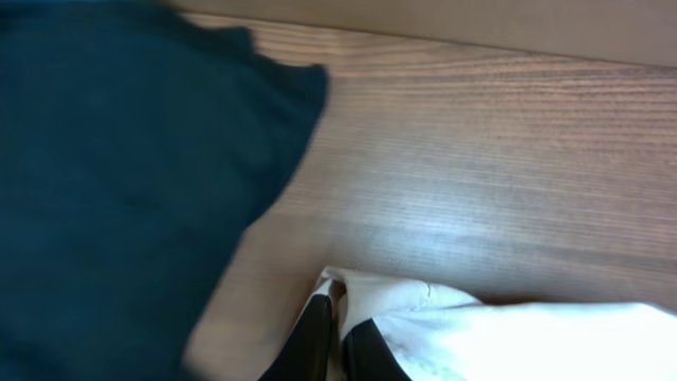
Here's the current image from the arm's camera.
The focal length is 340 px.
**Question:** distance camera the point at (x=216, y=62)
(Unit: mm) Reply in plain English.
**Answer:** About 277 millimeters.

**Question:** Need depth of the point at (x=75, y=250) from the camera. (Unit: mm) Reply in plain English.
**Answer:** Somewhere near 252 millimeters.

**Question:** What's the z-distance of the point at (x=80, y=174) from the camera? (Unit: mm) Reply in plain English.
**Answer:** Its depth is about 259 millimeters.

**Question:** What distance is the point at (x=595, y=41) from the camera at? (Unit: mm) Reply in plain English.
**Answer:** Maybe 270 millimeters.

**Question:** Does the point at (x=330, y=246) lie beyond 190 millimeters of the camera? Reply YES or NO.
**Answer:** YES

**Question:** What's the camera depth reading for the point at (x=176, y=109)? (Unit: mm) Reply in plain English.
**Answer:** Around 269 millimeters.

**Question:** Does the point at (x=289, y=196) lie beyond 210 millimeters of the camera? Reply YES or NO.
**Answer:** YES

